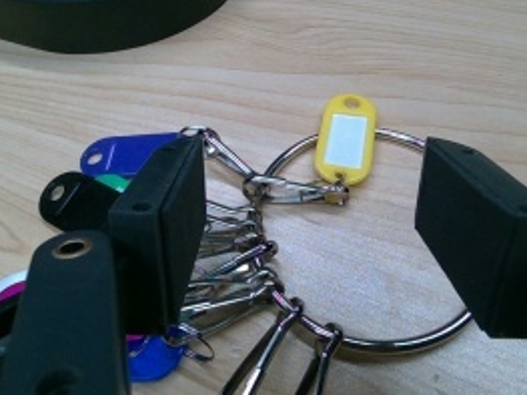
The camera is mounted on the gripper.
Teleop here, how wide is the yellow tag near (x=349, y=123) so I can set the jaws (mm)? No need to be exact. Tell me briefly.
I'd estimate 22 mm.

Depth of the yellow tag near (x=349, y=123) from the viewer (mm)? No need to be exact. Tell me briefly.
About 176 mm from the camera.

